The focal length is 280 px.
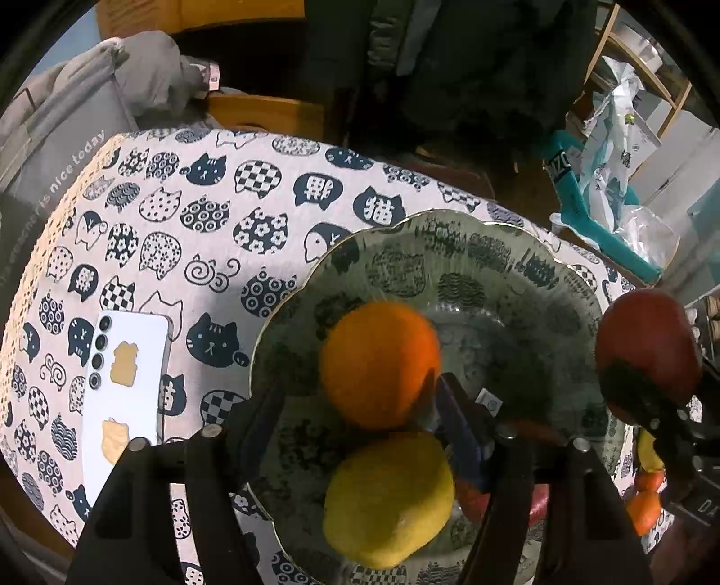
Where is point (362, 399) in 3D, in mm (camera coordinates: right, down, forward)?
(2, 41, 113)

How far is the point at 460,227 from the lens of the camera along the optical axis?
0.634 ft

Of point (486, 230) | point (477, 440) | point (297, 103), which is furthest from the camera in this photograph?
point (297, 103)

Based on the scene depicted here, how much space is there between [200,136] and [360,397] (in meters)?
0.263

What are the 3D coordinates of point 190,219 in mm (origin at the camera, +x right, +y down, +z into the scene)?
(-130, -66, 179)

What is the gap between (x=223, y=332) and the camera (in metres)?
0.168

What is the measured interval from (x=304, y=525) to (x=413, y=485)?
0.208 ft

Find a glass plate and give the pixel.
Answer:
(495, 252)

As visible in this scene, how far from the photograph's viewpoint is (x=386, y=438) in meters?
0.129

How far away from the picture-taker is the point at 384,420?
0.117 m

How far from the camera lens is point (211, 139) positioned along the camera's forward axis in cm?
19.6

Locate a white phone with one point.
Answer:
[126,396]

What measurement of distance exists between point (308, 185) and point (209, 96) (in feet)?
1.990

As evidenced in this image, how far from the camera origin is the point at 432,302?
19.2 centimetres

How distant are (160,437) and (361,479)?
0.433 ft

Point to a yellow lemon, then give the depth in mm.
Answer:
(387, 500), 95 mm

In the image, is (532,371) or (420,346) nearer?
(420,346)

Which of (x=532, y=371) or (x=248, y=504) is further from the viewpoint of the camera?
(x=532, y=371)

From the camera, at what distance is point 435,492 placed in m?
0.098

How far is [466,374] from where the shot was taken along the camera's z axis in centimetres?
17.6
